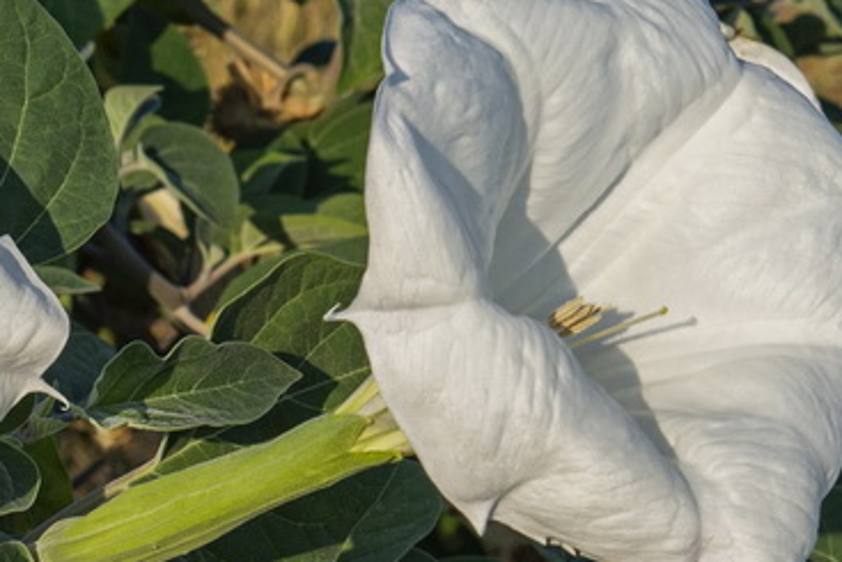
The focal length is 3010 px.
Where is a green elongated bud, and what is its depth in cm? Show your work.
Position in the image: (216, 496)
Edge pixels: (42, 560), (395, 432)
Size in pixels = √((395 − 42)² + (560 − 432)²) = 375 px
True size ≈ 7.5 cm
Distance from the camera = focal length × true size ÷ size in pixels = 3010 × 7.5 ÷ 375 = 60.2 cm
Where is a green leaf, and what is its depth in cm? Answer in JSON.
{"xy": [1, 97], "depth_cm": 66.0}
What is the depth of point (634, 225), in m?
0.658
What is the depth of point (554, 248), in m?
0.659
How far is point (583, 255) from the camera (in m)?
0.659
